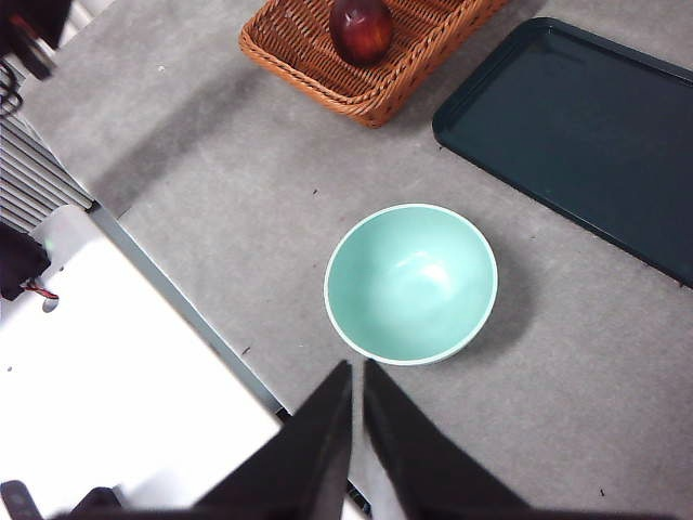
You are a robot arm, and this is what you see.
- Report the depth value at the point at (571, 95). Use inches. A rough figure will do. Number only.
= 17
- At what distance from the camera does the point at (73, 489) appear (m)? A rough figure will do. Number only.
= 0.40
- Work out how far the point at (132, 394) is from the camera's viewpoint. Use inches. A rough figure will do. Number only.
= 17
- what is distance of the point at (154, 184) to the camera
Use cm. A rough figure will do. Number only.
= 52
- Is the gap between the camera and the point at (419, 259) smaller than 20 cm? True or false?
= false
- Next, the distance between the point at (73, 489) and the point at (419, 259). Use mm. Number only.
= 340
